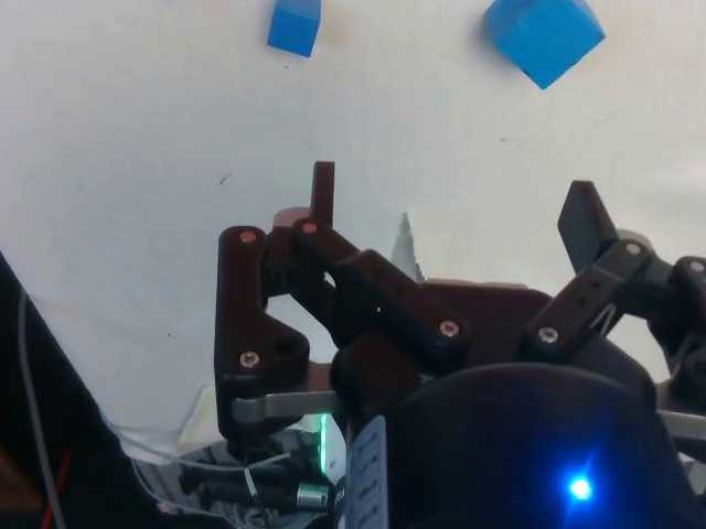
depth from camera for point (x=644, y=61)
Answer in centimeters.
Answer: 47.6
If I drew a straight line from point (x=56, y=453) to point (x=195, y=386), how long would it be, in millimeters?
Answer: 487
